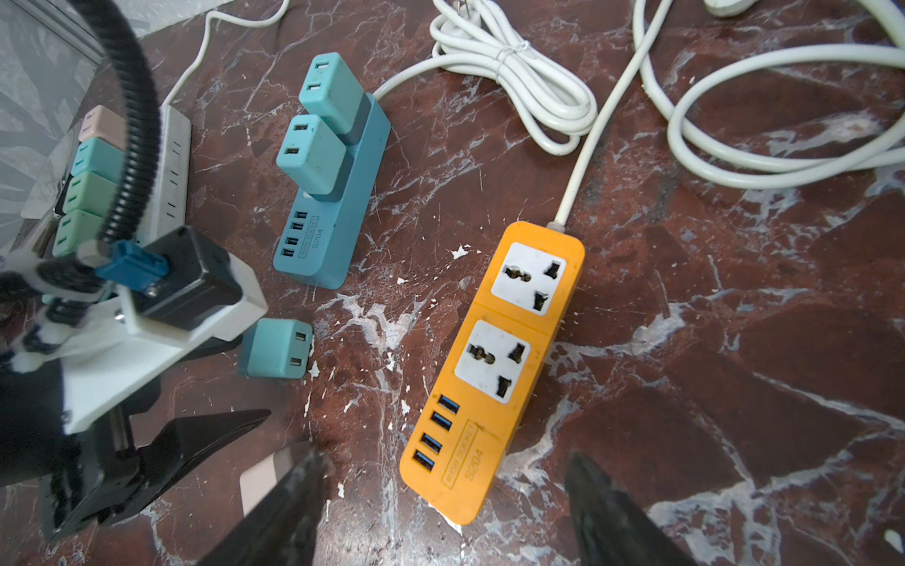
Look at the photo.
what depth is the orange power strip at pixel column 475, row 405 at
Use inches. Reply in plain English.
Seen from the camera, the orange power strip at pixel column 475, row 405 lies at a depth of 7.0 inches.
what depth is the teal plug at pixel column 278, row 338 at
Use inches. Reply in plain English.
Seen from the camera, the teal plug at pixel column 278, row 338 lies at a depth of 9.5 inches.
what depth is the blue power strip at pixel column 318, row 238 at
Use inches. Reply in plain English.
Seen from the camera, the blue power strip at pixel column 318, row 238 lies at a depth of 9.8 inches.
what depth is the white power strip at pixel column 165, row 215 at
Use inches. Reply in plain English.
Seen from the camera, the white power strip at pixel column 165, row 215 lies at a depth of 13.3 inches.
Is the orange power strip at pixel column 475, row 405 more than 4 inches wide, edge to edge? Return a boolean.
False
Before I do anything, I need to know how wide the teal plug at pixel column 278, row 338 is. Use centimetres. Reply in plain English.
In reality, the teal plug at pixel column 278, row 338 is 5.1 centimetres wide.
